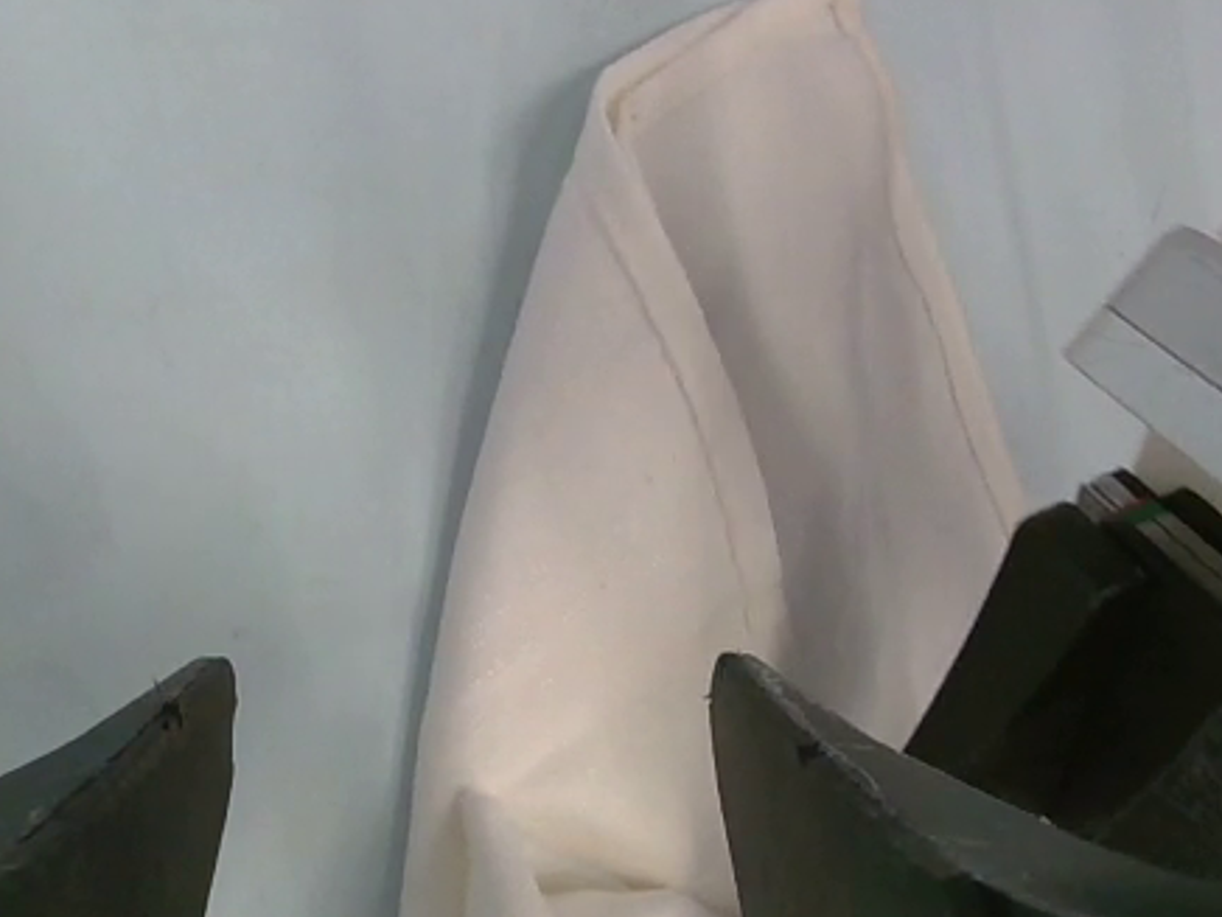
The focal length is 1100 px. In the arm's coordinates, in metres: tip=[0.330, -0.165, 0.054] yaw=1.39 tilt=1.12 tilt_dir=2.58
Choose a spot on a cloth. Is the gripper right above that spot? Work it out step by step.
Cloth: pixel (744, 452)
Spot straight below the gripper: (306, 683)
Gap right in the picture ≈ 0.103 m
Gap up in the picture ≈ 0.050 m
Picture right, in the arm's axes = (cos(yaw), sin(yaw)) = (cos(1.39), sin(1.39)) = (0.180, 0.984)
Picture up, in the arm's axes = (-sin(yaw), cos(yaw)) = (-0.984, 0.180)
Move = gap right × picture right + gap up × picture up = 0.103 × (0.180, 0.984) + 0.050 × (-0.984, 0.180) = (-0.031, 0.110) m
New position = tip + move = (0.330, -0.165) + (-0.031, 0.110) = (0.299, -0.055) m
Length of the move = √((-0.031)² + 0.110²) = 0.114 m
Lined up (within 0.02 m)? 0.114 ≥ 0.02, so no
